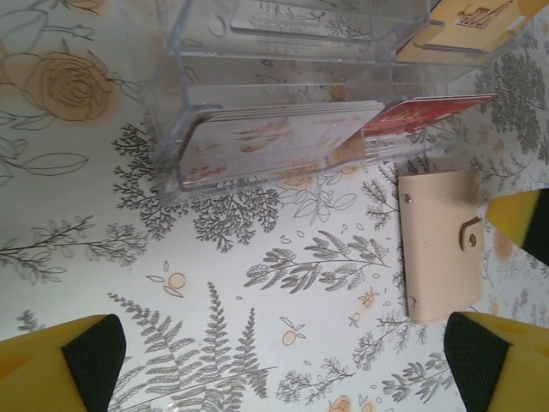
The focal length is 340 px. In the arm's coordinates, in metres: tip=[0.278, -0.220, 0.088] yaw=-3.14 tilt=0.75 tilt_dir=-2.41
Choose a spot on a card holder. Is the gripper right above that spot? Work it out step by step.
Card holder: pixel (443, 227)
Going straight down, the gripper lands at: (191, 285)
Gap right in the image ≈ 0.176 m
Gap up in the image ≈ 0.021 m
Image right, in the arm's axes = (cos(yaw), sin(yaw)) = (cos(-3.14), sin(-3.14)) = (-1.000, -0.002)
Image up, in the arm's axes = (-sin(yaw), cos(yaw)) = (0.002, -1.000)
Move = gap right · image right + gap up · image up = 0.176 · (-1.000, -0.002) + 0.021 · (0.002, -1.000) = (-0.176, -0.021) m
Goal = tip + move = (0.278, -0.220) + (-0.176, -0.021) = (0.102, -0.241) m
Length of the move = √((-0.176)² + (-0.021)²) = 0.177 m
Lined up (within 0.02 m)? 0.177 ≥ 0.02, so no
